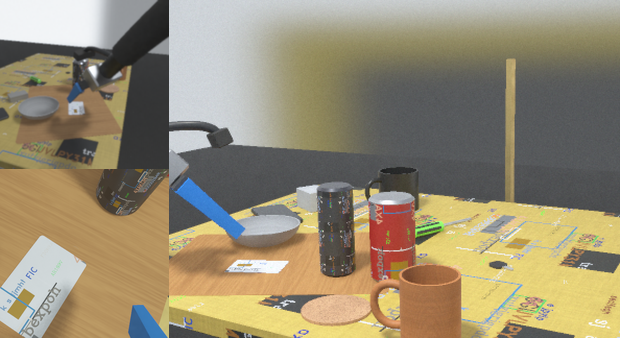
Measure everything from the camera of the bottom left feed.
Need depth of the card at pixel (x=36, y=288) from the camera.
Approximately 18.6 centimeters

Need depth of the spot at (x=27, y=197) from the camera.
Approximately 21.7 centimeters

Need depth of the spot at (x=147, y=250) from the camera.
Approximately 22.5 centimeters

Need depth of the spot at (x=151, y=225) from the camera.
Approximately 23.7 centimeters

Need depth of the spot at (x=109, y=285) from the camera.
Approximately 20.3 centimeters

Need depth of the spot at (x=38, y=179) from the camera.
Approximately 22.7 centimeters

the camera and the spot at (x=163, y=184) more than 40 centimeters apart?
No

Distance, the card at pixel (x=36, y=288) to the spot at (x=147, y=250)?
Approximately 12.0 centimeters

